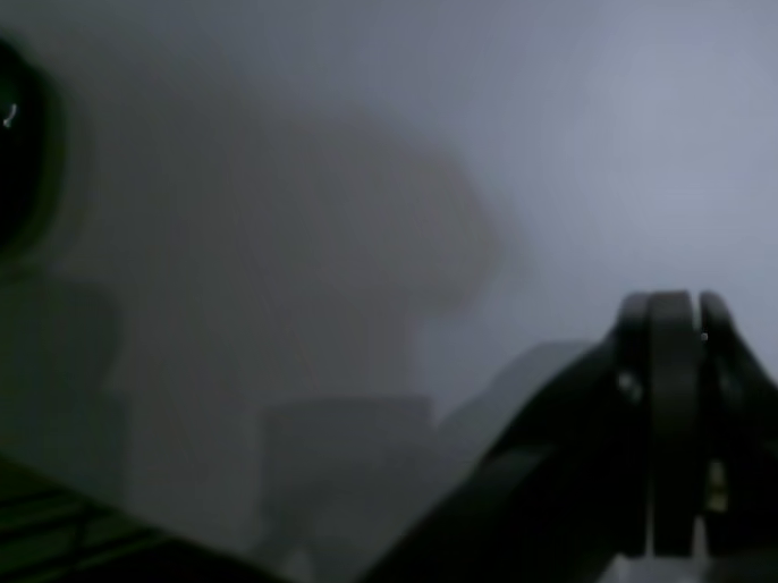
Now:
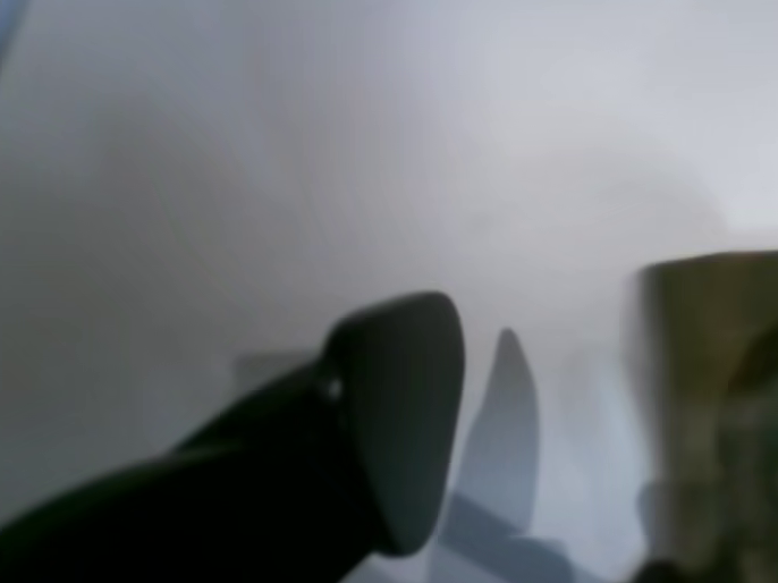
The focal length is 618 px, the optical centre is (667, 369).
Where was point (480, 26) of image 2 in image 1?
out of view
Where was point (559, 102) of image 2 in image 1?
out of view
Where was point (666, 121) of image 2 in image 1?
out of view
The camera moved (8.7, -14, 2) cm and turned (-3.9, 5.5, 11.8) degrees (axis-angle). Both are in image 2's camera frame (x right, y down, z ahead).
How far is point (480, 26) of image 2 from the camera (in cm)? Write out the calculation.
Match in image 1: out of view, so can't triangulate
Depth by eye ≈ 13.5 cm
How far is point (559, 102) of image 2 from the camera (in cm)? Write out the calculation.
Match in image 1: out of view, so can't triangulate
Depth by eye ≈ 13.6 cm
